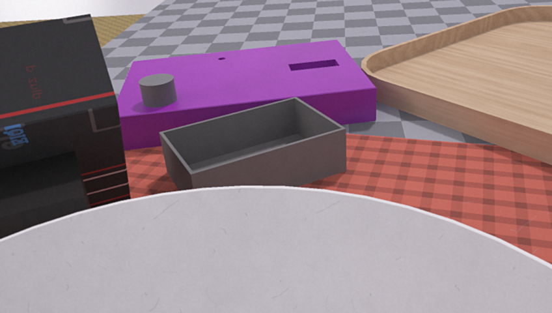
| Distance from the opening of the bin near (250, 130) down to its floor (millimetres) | 22 |
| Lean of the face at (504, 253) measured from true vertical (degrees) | 1 |
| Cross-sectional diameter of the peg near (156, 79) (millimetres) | 20 |
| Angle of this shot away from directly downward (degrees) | 62 |
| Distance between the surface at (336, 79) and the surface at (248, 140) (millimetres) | 70 |
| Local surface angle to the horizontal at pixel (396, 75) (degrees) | 0 |
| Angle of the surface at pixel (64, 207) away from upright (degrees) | 0 |
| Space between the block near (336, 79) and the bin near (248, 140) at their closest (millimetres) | 6 |
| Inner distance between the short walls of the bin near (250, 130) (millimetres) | 75 |
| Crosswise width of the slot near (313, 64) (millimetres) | 14 |
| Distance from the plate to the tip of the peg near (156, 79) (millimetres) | 13 |
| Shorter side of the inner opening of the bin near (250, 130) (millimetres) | 47 |
